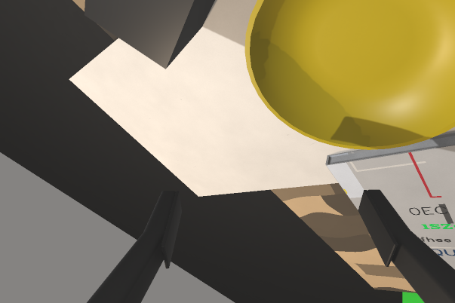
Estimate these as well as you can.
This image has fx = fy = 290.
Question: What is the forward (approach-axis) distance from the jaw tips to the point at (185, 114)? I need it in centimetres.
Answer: 15.0

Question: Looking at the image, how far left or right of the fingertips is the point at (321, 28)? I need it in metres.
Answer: right by 0.033

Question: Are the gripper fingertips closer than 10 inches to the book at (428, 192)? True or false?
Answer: True

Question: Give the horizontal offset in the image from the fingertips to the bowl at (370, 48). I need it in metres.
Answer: right by 0.062

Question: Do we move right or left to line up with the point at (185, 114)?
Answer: left

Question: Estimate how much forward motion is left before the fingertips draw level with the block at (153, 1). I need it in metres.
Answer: 0.050

